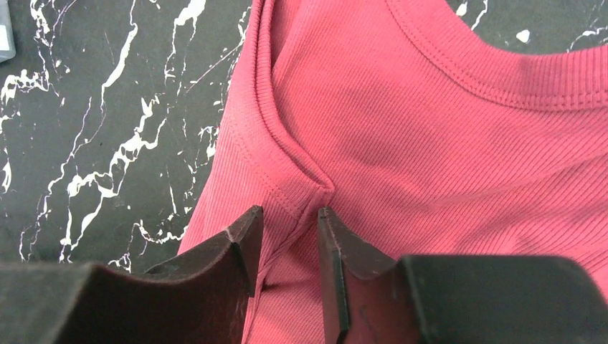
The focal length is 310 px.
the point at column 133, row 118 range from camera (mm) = 206
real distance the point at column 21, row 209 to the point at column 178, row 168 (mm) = 178
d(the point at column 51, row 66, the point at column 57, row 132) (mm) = 50
